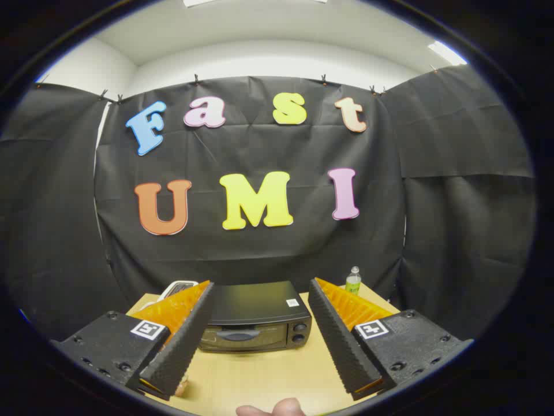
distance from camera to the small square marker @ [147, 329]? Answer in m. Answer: 0.050 metres.
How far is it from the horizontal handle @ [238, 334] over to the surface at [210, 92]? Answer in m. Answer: 1.360 metres.
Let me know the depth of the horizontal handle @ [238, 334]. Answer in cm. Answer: 33.0 centimetres.
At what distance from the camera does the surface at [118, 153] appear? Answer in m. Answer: 0.760 metres.
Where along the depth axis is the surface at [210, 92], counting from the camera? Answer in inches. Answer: 35.4 inches.
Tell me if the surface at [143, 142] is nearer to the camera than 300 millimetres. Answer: No.
